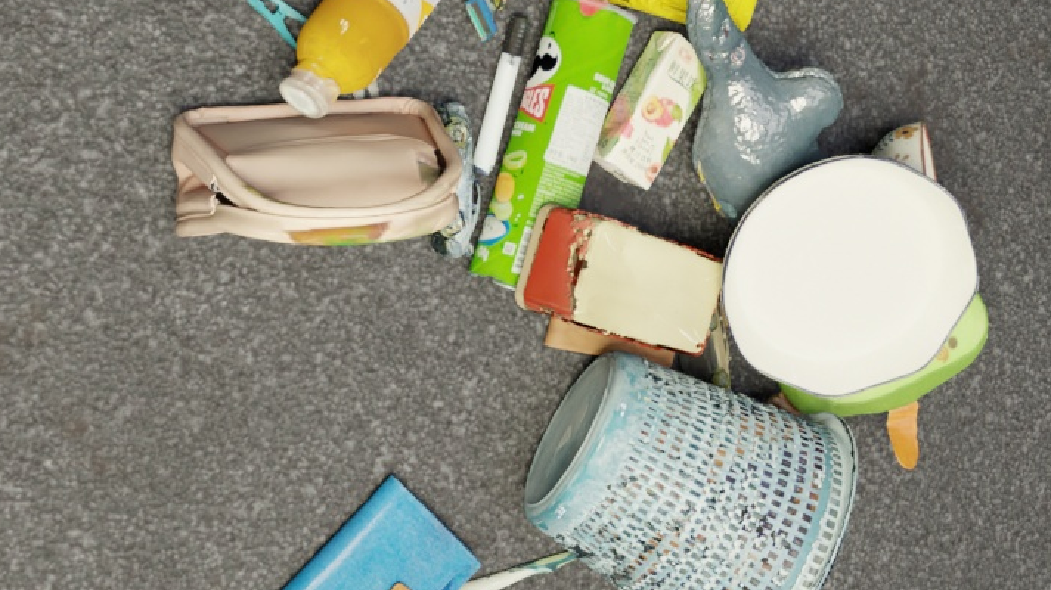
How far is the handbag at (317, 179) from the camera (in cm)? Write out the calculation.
Edge pixels: (176, 181), (461, 167)
Physical size ≈ 19.3 cm
Size in the image = √((461 − 176)² + (181 − 167)²) = 285 px
Focal length ≈ 1350 px
Distance = focal length × physical size ÷ size in the image = 1350 × 19.3 ÷ 285 = 91.4 cm
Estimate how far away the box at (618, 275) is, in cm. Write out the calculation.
Edge pixels: (523, 261), (715, 317)
Physical size ≈ 15.4 cm
Size in the image = √((715 − 523)² + (317 − 261)²) = 200 px
Distance = focal length × physical size ÷ size in the image = 1350 × 15.4 ÷ 200 = 104.0 cm
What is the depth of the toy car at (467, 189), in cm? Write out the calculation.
Edge pixels: (462, 104), (454, 258)
Physical size ≈ 11.9 cm
Size in the image = √((462 − 454)² + (258 − 104)²) = 154 px
Distance = focal length × physical size ÷ size in the image = 1350 × 11.9 ÷ 154 = 104.3 cm
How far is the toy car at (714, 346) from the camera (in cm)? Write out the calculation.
Edge pixels: (718, 303), (718, 386)
Physical size ≈ 7.0 cm
Size in the image = 386 − 303 = 83 px
Distance = focal length × physical size ÷ size in the image = 1350 × 7.0 ÷ 83 = 113.9 cm
